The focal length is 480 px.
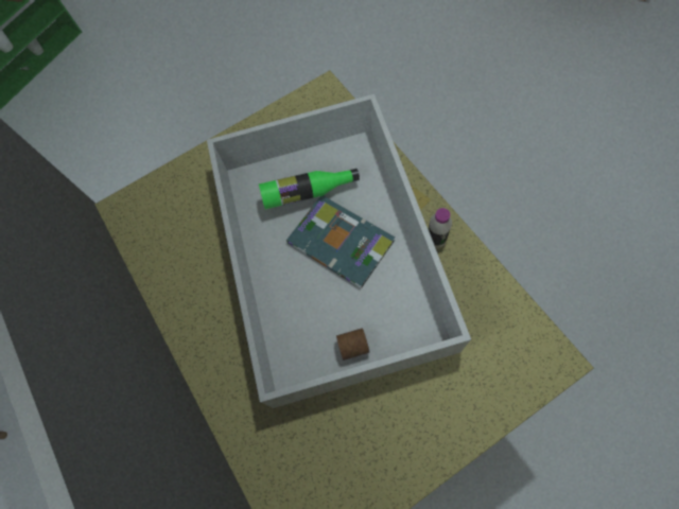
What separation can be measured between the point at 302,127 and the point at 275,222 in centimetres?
23.2

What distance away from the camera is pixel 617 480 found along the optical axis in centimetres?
150.5

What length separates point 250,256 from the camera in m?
1.11

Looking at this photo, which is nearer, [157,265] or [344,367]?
[344,367]

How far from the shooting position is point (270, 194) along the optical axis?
107.3 centimetres

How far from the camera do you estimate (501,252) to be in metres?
1.83

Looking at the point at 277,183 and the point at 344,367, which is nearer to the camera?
the point at 344,367

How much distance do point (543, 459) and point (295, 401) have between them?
100.7 centimetres

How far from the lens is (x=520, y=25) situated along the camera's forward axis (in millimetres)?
2252

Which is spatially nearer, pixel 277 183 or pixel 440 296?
pixel 440 296

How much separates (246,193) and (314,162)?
18.4 centimetres

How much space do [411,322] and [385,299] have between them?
0.07 meters

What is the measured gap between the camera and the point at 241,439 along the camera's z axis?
957 millimetres

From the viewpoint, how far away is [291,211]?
3.753 ft

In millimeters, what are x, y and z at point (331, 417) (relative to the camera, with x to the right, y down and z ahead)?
(-16, 326, 960)

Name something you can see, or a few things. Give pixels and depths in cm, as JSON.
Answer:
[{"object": "cylinder", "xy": [352, 344], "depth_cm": 95.8}, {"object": "bottle", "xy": [439, 227], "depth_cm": 99.8}, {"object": "book", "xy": [341, 241], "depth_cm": 108.6}]

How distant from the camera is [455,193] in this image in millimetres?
1938

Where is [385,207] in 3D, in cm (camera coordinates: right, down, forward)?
(10.9, -11.1, 112.9)
